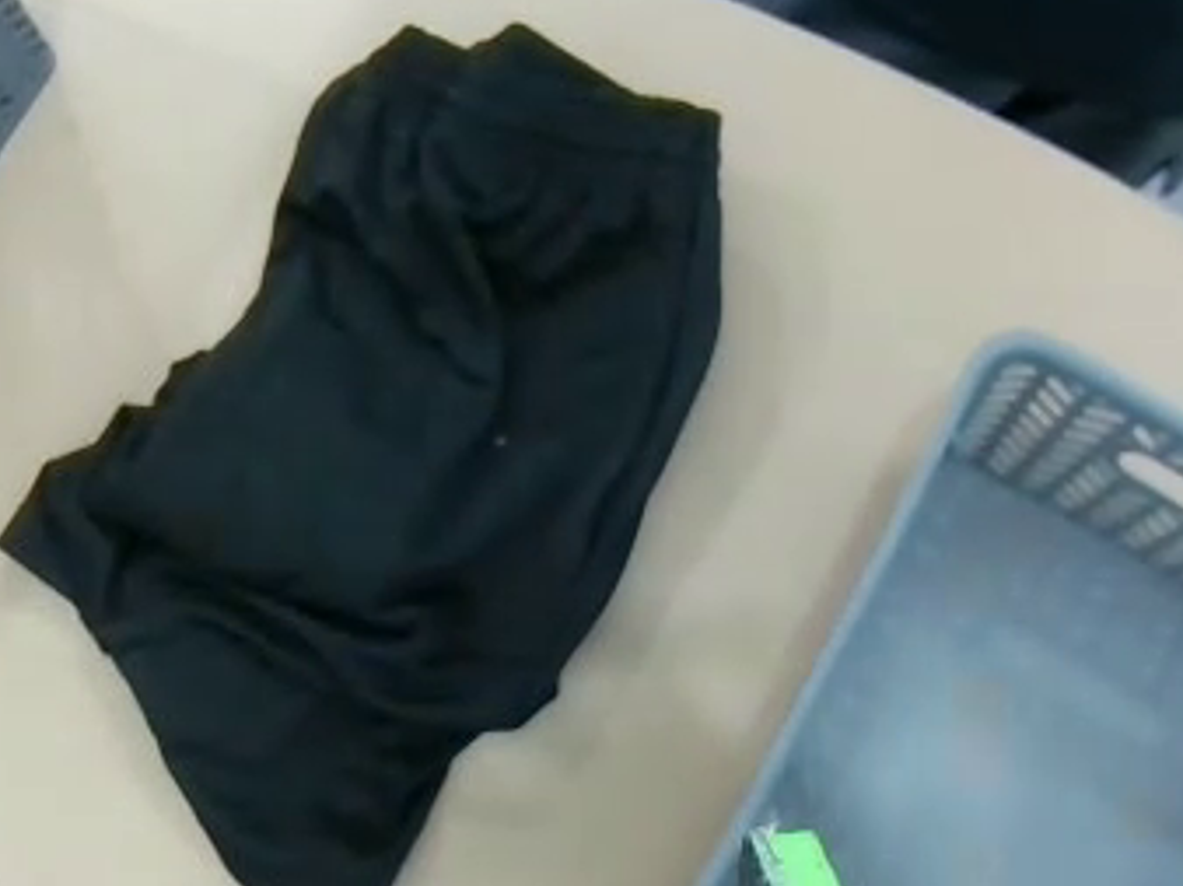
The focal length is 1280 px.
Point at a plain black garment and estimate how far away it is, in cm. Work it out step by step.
Position in the image: (344, 555)
Edge pixels: (166, 758), (657, 101)
Size in the image = √((657 − 166)² + (758 − 101)²) = 820 px
Real size ≈ 33.3 cm
Depth = focal length × real size / size in the image = 1280 × 33.3 / 820 = 52.0 cm
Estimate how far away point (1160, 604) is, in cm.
47.6
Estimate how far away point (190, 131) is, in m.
0.575
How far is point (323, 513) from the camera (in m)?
0.496
